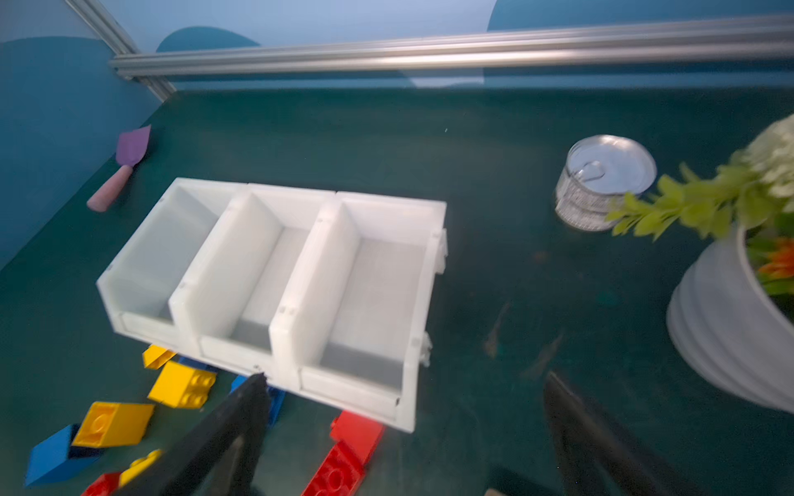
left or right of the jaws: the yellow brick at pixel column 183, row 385 left
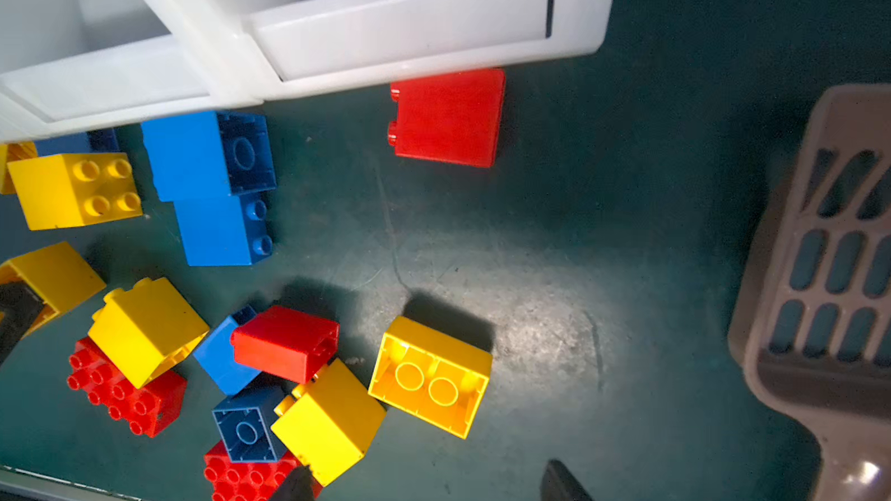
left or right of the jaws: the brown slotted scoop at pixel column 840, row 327 right
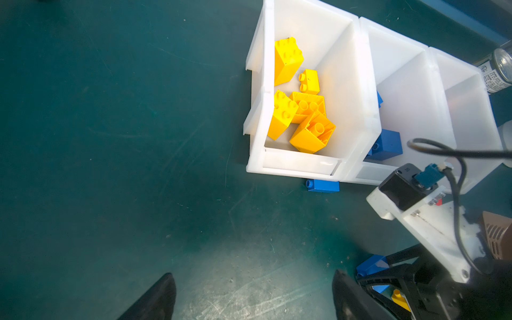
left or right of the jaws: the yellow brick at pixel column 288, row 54 right
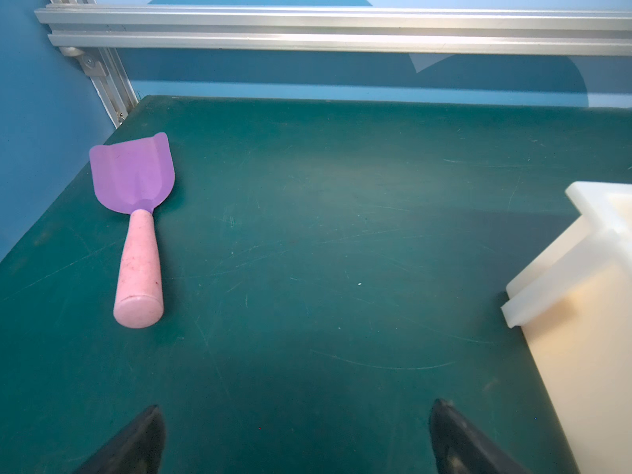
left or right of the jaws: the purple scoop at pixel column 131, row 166 left
